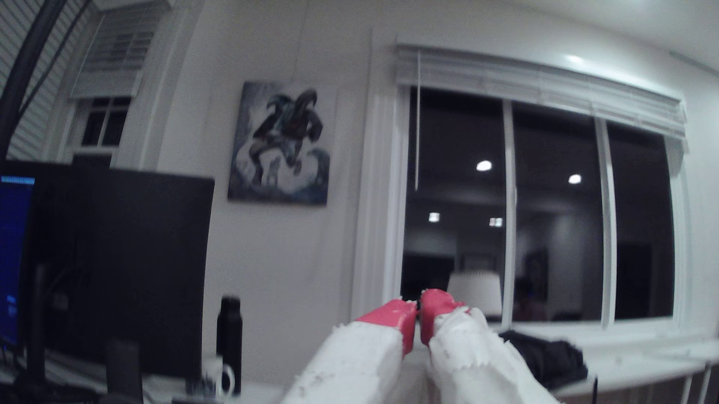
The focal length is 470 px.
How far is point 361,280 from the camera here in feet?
5.023
